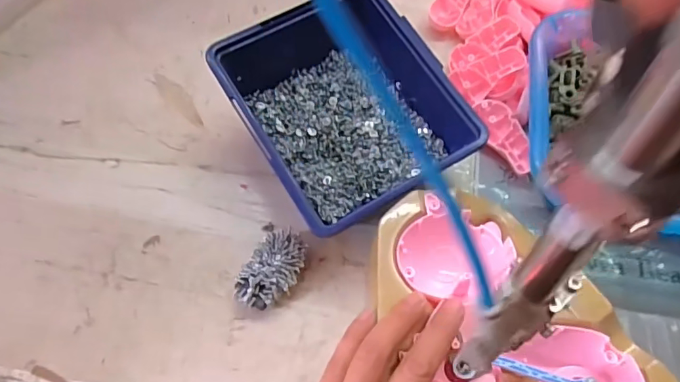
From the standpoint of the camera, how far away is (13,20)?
1.455 ft

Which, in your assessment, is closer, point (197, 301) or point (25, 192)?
point (197, 301)

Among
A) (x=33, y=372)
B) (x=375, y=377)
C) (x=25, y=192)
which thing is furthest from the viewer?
(x=25, y=192)

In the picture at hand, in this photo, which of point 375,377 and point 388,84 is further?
point 388,84

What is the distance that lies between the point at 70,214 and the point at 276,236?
0.165 metres

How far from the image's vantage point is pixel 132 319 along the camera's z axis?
0.335 metres

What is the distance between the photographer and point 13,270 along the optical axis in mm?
353

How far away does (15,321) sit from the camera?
0.332 m

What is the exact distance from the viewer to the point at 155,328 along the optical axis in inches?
13.09

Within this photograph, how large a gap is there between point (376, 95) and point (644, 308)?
0.809 ft

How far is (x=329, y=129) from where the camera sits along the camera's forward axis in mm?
382

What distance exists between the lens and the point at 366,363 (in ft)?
0.822

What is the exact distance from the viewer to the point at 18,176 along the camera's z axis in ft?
1.270

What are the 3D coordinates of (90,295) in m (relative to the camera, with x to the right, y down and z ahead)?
(-0.175, 0.073, 0.341)

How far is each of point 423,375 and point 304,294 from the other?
11.7 centimetres

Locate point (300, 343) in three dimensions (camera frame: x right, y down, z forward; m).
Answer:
(-0.027, 0.102, 0.326)

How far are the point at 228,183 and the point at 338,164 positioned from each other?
0.290 ft

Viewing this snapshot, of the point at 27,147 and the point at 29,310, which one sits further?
the point at 27,147

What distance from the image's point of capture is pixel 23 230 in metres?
0.368

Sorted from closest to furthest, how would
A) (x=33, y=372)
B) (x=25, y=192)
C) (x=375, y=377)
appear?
(x=375, y=377) < (x=33, y=372) < (x=25, y=192)

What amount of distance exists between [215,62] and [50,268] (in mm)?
191

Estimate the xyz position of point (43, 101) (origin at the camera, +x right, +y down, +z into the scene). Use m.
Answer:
(-0.252, -0.076, 0.413)

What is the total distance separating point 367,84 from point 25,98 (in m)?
0.290
